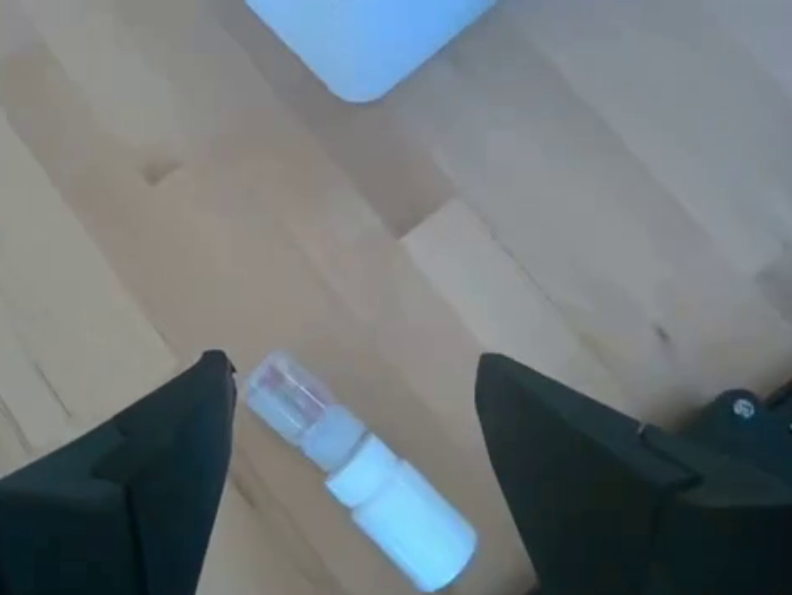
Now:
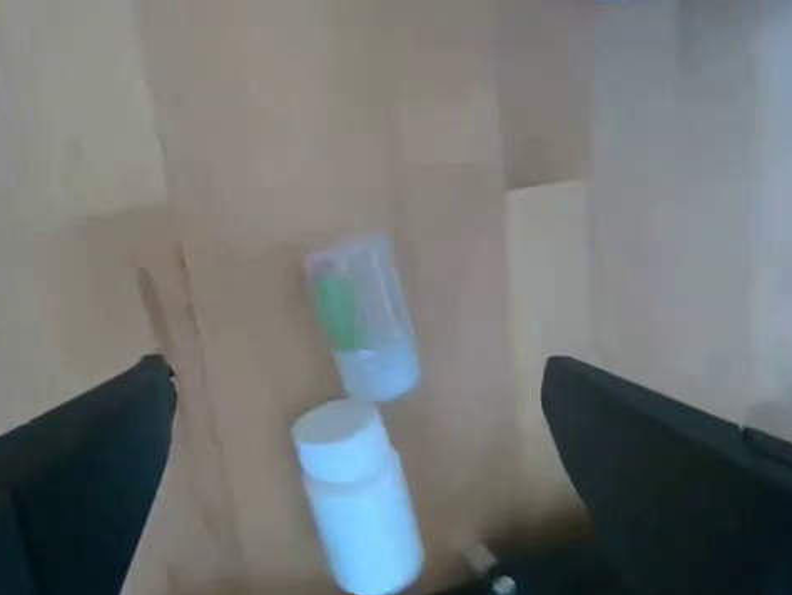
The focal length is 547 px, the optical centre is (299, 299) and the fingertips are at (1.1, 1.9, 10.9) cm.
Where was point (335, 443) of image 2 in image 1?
[346, 468]
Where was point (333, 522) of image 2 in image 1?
[380, 531]
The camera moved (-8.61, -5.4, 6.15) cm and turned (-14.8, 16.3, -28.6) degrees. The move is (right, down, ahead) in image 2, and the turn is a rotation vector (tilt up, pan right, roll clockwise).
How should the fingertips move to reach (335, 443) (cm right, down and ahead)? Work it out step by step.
Match in image 1: (346, 468)
Lens distortion: small
With the camera's turn undone = (346, 468) rotated by (14.8, -16.3, 28.6) degrees = (144, 293)
Parallax in x = 144 - 335 = -191 px
Pixels from centre = 144 - 299 = -155 px
Depth = (focal length * move right - pixels from centre * move ahead) / parallax = (547 * (-8.61) - (-155) * 6.15) / (-191) = (-4709.67 - (-953.25)) / (-191) = -3756.42 / (-191) = 19.7 cm
Right of the camera = (x - centre x) * depth / focal length = (335 - 299) * 19.7 / 547 = 1.3 cm
Down from the camera = (y - centre y) * depth / focal length = (443 - 299) * 19.7 / 547 = 5.2 cm
From the fingertips = (right, down, depth) - fingertips = (1.3, 5.2, 19.7) - (1.1, 1.9, 10.9) = (0.2, 3.3, 8.8) cm
Between the fingers? no
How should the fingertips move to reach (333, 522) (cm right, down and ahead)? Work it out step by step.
Match in image 1: (380, 531)
Lens distortion: small
With the camera's turn undone = (380, 531) rotated by (14.8, -16.3, 28.6) degrees = (147, 358)
Parallax in x = 147 - 333 = -186 px
Pixels from centre = 147 - 299 = -152 px
Depth = (focal length * move right - pixels from centre * move ahead) / parallax = (547 * (-8.61) - (-152) * 6.15) / (-186) = (-4709.67 - (-934.8)) / (-186) = -3774.87 / (-186) = 20.3 cm
Right of the camera = (x - centre x) * depth / focal length = (333 - 299) * 20.3 / 547 = 1.3 cm
Down from the camera = (y - centre y) * depth / focal length = (522 - 299) * 20.3 / 547 = 8.3 cm
From the fingertips = (right, down, depth) - fingertips = (1.3, 8.3, 20.3) - (1.1, 1.9, 10.9) = (0.2, 6.4, 9.4) cm
Between the fingers? no
